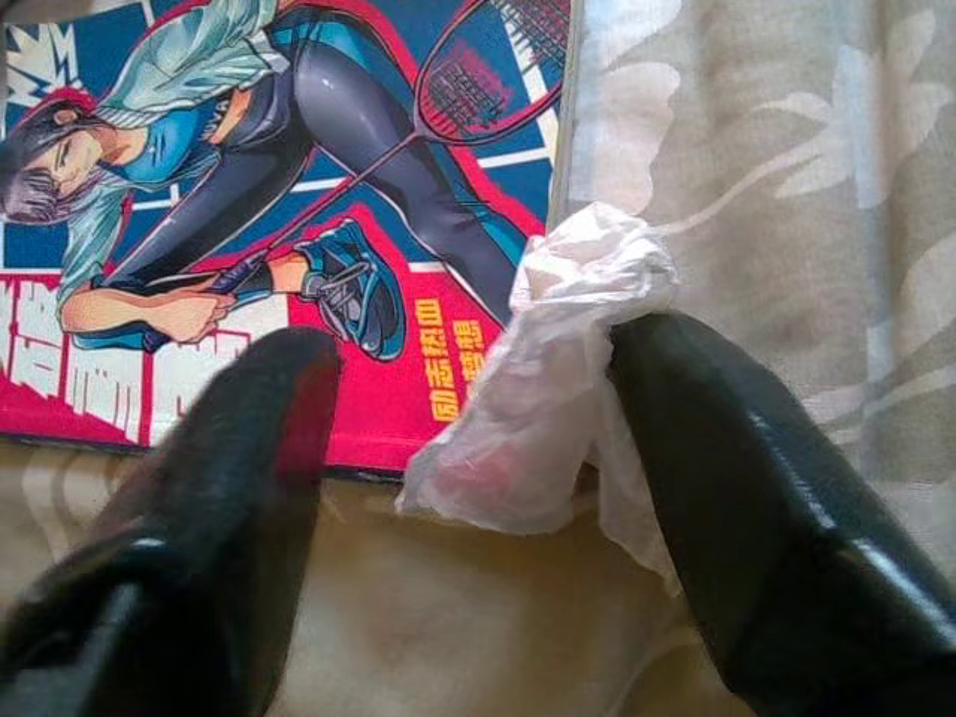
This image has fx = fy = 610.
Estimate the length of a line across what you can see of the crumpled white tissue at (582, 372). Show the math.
True span ≈ 6.1 cm
Edges: (539, 533), (625, 212)
Apparent span = √((625 - 539)² + (533 - 212)²) = 332 px
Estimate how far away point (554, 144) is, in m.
0.134
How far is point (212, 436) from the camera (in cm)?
6.3
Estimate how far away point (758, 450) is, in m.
0.062
